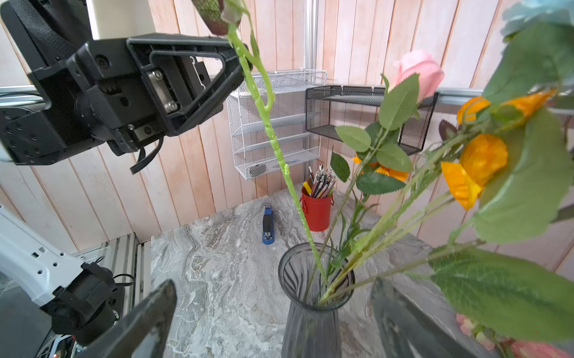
Q: How far should the hand move laterally to line up with the vase at (311, 338)? Answer in a sentence.
A: For the fingers to line up with the vase at (311, 338), the hand should shift 0.051 m to the right.
Q: In the gripper's frame of reference, is the vase at (311, 338) up or down from the jaws' axis, and how much? Answer in a sentence.
A: On the wrist cam picture, the vase at (311, 338) is away from where the fingers aim, vertically, by 0.233 m down.
Q: In gripper-forward terms, how far away is the vase at (311, 338) from the tips? Answer in a sentence.
A: The approach depth from the fingertips to the vase at (311, 338) is about 0.097 m.
